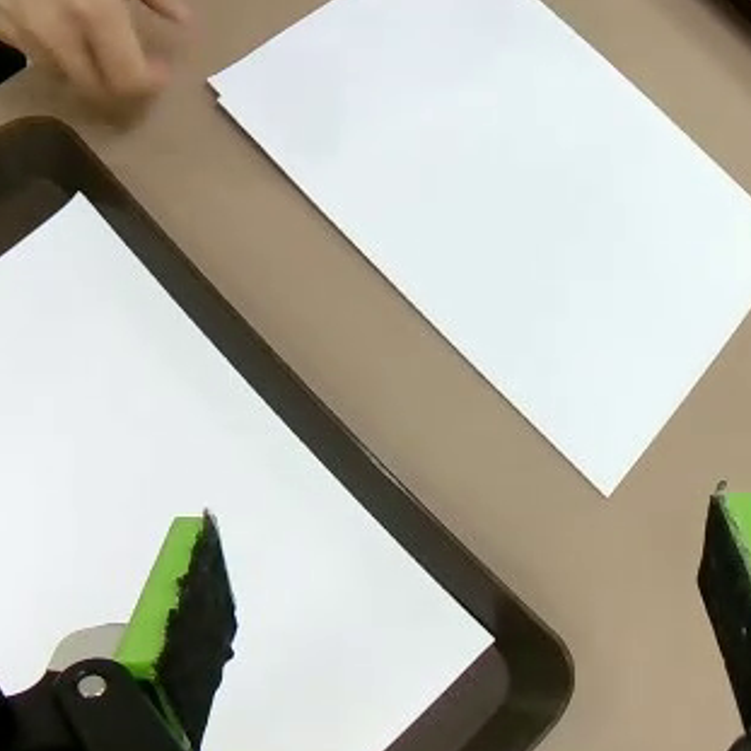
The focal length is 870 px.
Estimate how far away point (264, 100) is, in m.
0.47
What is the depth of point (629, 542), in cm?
42.8
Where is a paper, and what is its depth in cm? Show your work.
Location: (472, 143)
Edge pixels: (326, 5), (703, 370)
Apparent span = √((703 - 326)² + (370 - 5)²) = 525 px
True span ≈ 30.7 cm
Distance from the camera = focal length · true span / apparent span = 870 · 30.7 / 525 = 50.9 cm
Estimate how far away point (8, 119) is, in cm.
43.0
